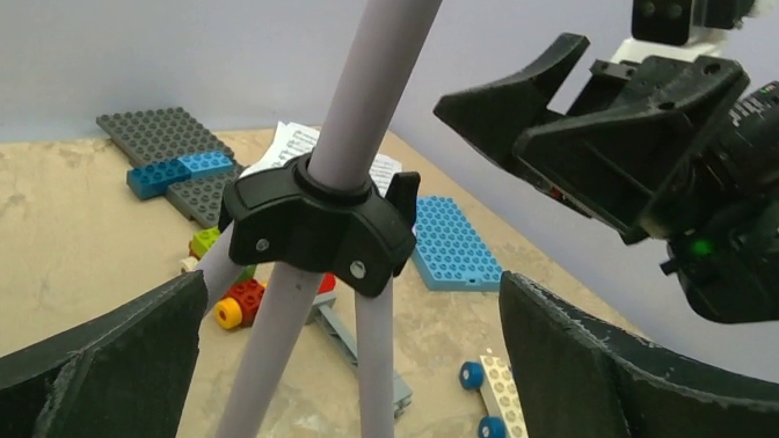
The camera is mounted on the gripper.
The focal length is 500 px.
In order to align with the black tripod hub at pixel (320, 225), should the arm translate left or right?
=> Left.
